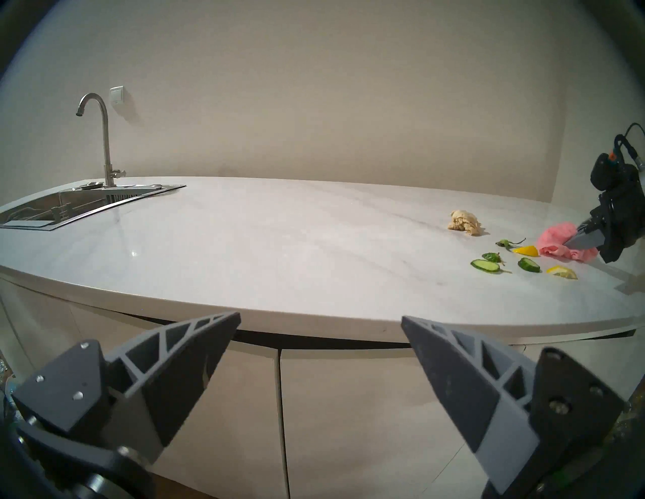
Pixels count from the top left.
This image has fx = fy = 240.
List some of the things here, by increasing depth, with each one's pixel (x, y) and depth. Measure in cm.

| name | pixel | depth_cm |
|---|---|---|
| green cucumber slice | [485, 265] | 25.4 |
| green cucumber slice | [526, 264] | 25.7 |
| yellow pepper piece | [531, 250] | 30.6 |
| metal faucet | [110, 174] | 66.8 |
| white wall socket | [116, 93] | 91.9 |

